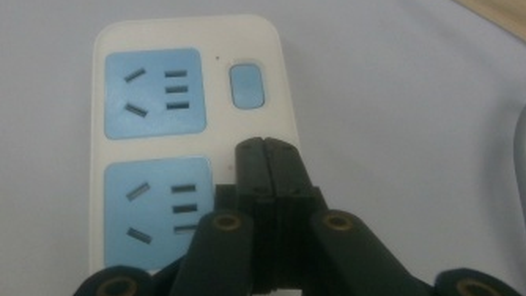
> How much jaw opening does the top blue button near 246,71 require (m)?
0.012 m
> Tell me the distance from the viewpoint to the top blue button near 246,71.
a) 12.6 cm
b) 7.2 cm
a
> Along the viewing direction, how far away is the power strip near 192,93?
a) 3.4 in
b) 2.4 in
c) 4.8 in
c
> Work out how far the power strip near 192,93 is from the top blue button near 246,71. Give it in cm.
2.2 cm
